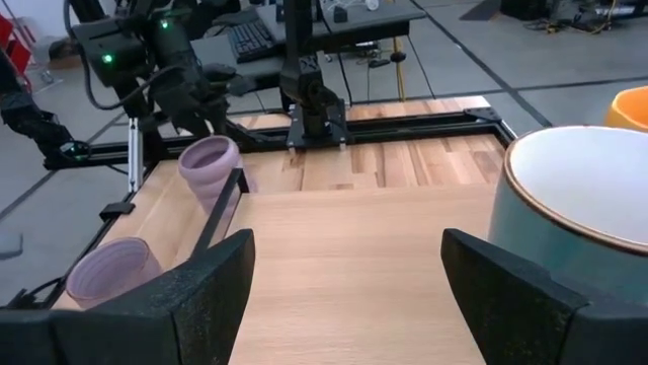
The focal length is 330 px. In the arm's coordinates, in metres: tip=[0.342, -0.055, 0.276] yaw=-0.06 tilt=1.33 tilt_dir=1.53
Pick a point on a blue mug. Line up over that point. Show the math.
Blue mug: at (570, 217)
Spot straight below the gripper: below the picture
Gap right in the picture ~ 0.091 m
Gap up in the picture ~ 0.023 m
Picture right, in the arm's axes = (cos(yaw), sin(yaw)) = (cos(-0.06), sin(-0.06)) = (0.998, -0.060)
Picture up, in the arm's axes = (-sin(yaw), cos(yaw)) = (0.060, 0.998)
Move = gap right * picture right + gap up * picture up = 0.091 * (0.998, -0.060) + 0.023 * (0.060, 0.998) = (0.092, 0.017) m
Goal = tip + move = (0.342, -0.055) + (0.092, 0.017) = (0.434, -0.038) m
Distance to move = sqrt(0.092**2 + 0.017**2) = 0.094 m
Lined up before moving (within 0.02 m)? 0.094 >= 0.02, so no
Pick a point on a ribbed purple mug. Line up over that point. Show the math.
Ribbed purple mug: at (119, 265)
Spot straight below the gripper: below the picture
Gap right in the picture ~ -0.286 m
Gap up in the picture ~ 0.200 m
Picture right, in the arm's axes = (cos(yaw), sin(yaw)) = (cos(-0.06), sin(-0.06)) = (0.998, -0.060)
Picture up, in the arm's axes = (-sin(yaw), cos(yaw)) = (0.060, 0.998)
Move = gap right * picture right + gap up * picture up = -0.286 * (0.998, -0.060) + 0.200 * (0.060, 0.998) = (-0.273, 0.217) m
Goal = tip + move = (0.342, -0.055) + (-0.273, 0.217) = (0.069, 0.162) m
Distance to move = sqrt((-0.273)**2 + 0.217**2) = 0.349 m
Lined up before moving (within 0.02 m)? 0.349 >= 0.02, so no
